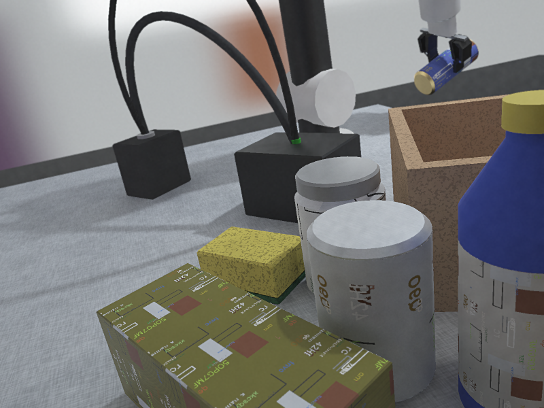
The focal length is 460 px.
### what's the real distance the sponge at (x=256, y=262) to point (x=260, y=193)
0.179 m

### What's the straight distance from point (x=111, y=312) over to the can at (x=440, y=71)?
0.805 m

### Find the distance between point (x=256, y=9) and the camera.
0.502 m

